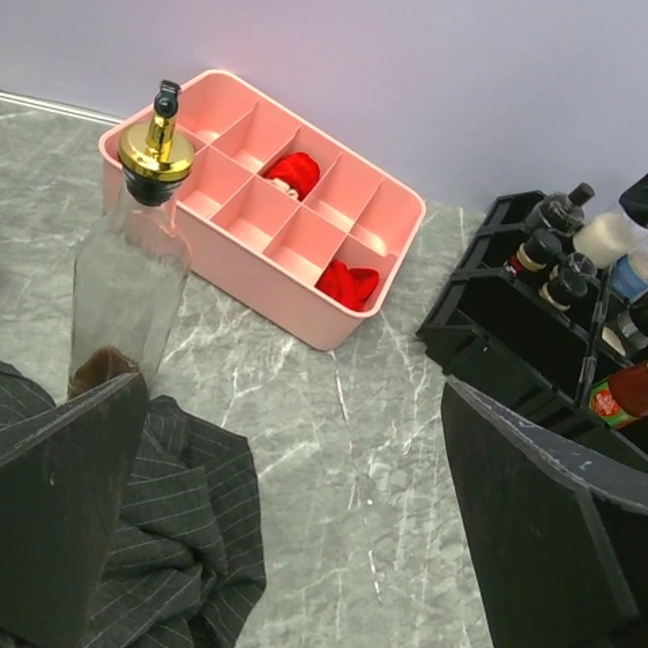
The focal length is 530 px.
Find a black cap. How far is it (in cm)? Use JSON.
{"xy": [542, 249], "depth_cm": 64.7}
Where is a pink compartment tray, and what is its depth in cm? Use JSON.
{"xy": [259, 255], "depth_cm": 48.1}
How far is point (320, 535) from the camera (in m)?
0.445
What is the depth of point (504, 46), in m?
0.630
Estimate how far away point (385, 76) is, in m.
0.645
